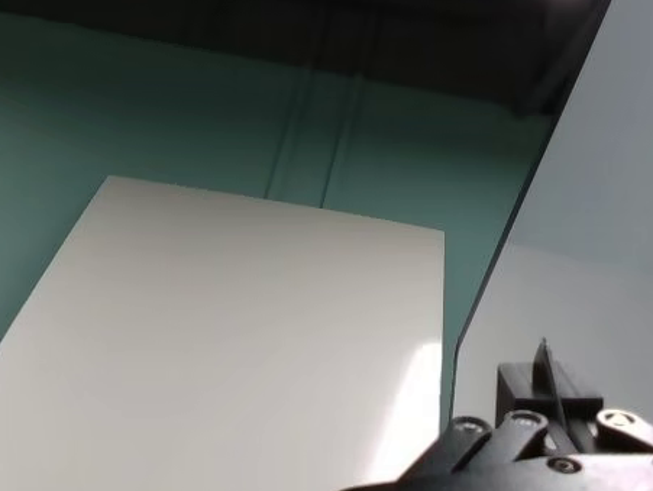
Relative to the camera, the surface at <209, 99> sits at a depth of 1641 millimetres.
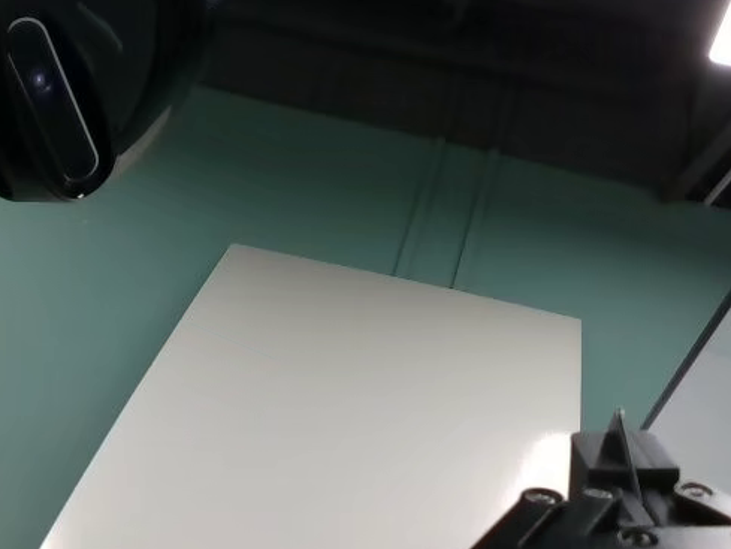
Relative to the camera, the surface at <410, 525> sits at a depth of 984 millimetres.
